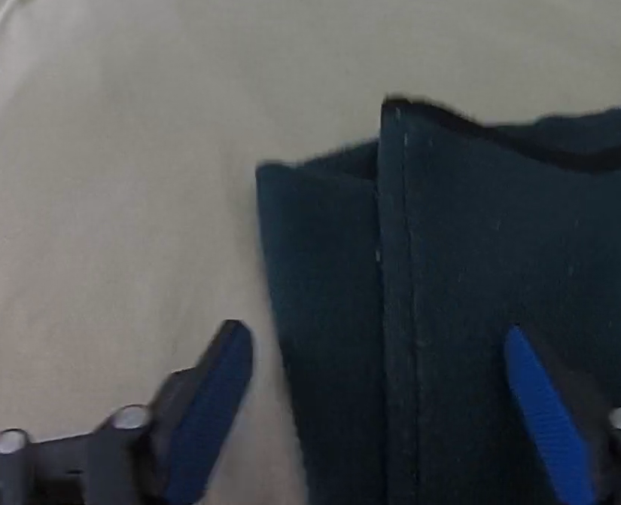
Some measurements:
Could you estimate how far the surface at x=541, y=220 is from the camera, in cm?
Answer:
14.4
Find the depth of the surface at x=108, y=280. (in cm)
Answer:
13.9
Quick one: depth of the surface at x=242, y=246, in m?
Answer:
0.148
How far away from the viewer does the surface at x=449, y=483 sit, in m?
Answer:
0.100
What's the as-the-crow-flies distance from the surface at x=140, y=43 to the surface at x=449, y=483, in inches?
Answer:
9.6
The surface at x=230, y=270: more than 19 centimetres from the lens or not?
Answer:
no
